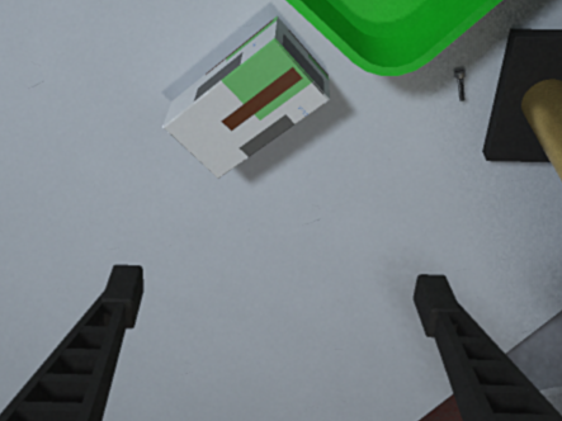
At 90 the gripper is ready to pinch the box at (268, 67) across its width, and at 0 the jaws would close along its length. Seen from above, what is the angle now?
~44 degrees
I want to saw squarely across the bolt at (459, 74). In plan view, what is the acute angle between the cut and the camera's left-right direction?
~16 degrees
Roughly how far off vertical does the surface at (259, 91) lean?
~90 degrees
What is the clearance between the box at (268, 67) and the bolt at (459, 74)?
~0.061 meters
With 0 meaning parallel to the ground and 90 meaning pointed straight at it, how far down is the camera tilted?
~52 degrees
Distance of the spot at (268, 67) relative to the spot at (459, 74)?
~0.095 meters
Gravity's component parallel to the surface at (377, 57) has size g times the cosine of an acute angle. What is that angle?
~0 degrees
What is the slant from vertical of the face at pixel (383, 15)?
~90 degrees
